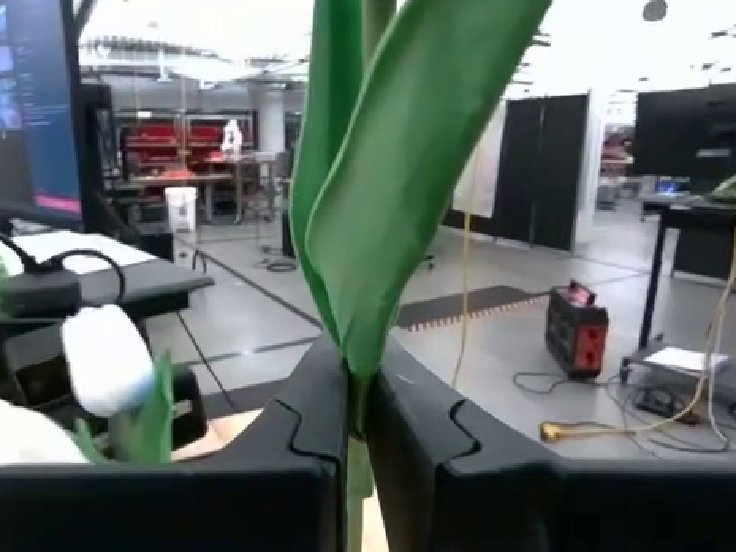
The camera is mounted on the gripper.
**Question:** Quick check: width of the white tulip located at <105, 348>?
A: 20 millimeters
B: 31 millimeters
**Answer:** B

**Question:** From the camera, how far is the white tulip located at <105, 348>?
A: 206 millimeters
B: 401 millimeters
**Answer:** A

**Question:** I want to know how far the large green leaf located at <461, 30> is from the camera.
A: 37 millimeters
B: 217 millimeters
C: 120 millimeters
D: 67 millimeters
**Answer:** D

